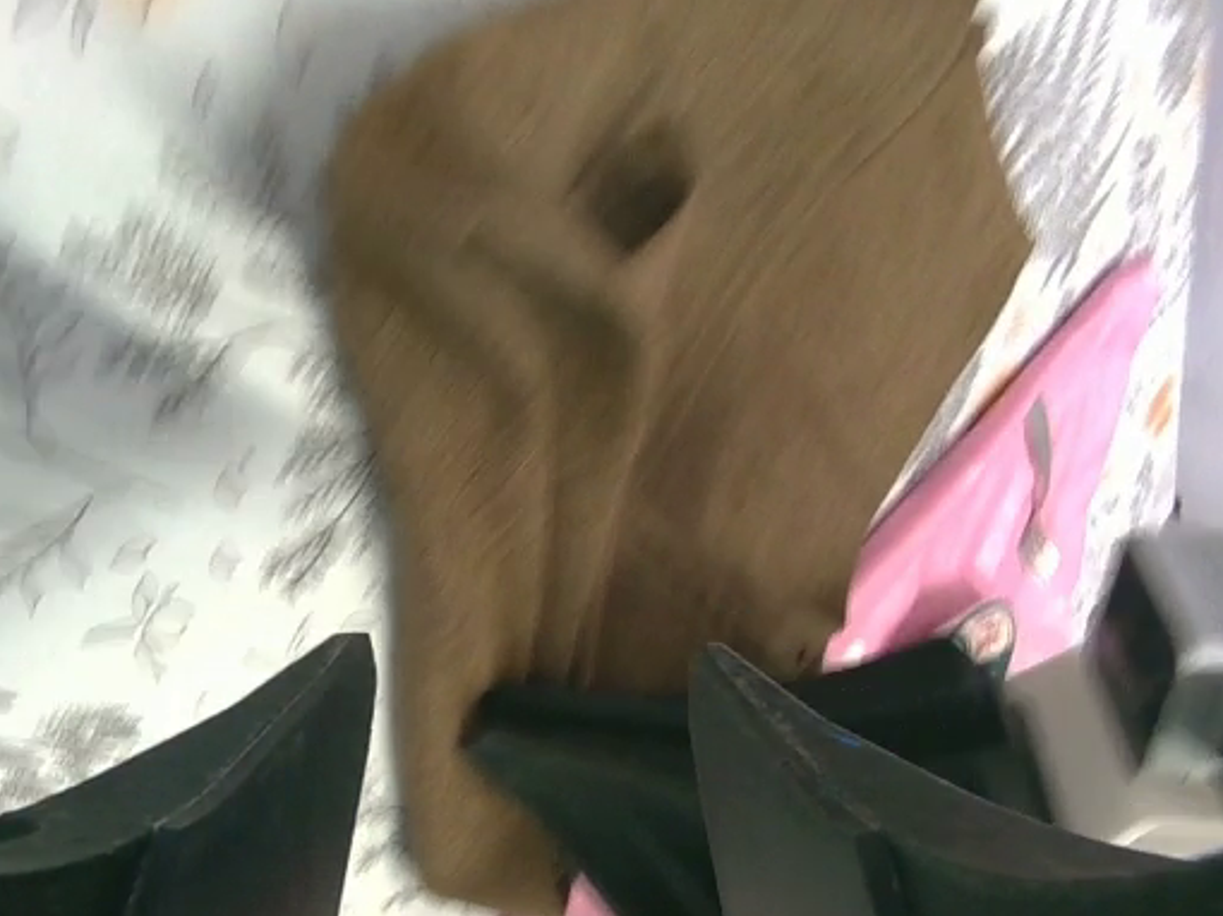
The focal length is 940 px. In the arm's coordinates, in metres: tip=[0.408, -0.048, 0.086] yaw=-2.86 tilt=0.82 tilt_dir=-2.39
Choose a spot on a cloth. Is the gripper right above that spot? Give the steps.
Cloth: at (679, 231)
Going straight down, the gripper lands at: (311, 516)
Error right in the picture ≈ 0.083 m
Error up in the picture ≈ 0.048 m
Picture right, in the arm's axes = (cos(yaw), sin(yaw)) = (cos(-2.86), sin(-2.86)) = (-0.961, -0.278)
Picture up, in the arm's axes = (-sin(yaw), cos(yaw)) = (0.278, -0.961)
Move = error right × picture right + error up × picture up = 0.083 × (-0.961, -0.278) + 0.048 × (0.278, -0.961) = (-0.066, -0.069) m
Goal = tip + move = (0.408, -0.048) + (-0.066, -0.069) = (0.342, -0.117) m
Distance to move = √((-0.066)² + (-0.069)²) = 0.095 m
Lined up (within 0.02 m)? 0.095 ≥ 0.02, so no
